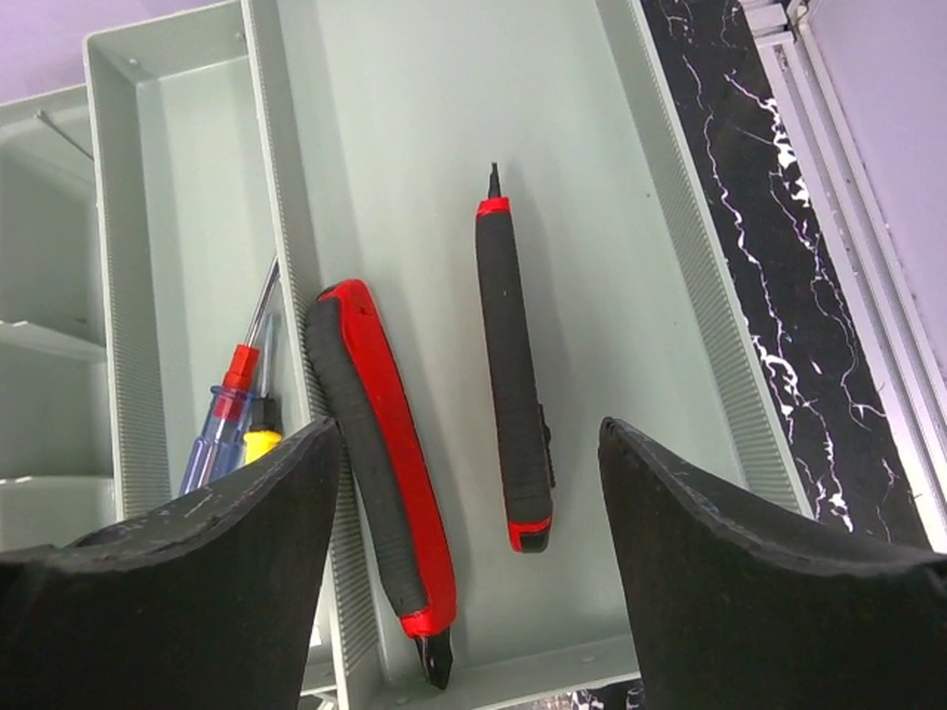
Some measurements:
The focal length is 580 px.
Operator: Is the target, the pale green toolbox at (320, 132), left or right of where the fingers are?
A. right
B. left
Robot: B. left
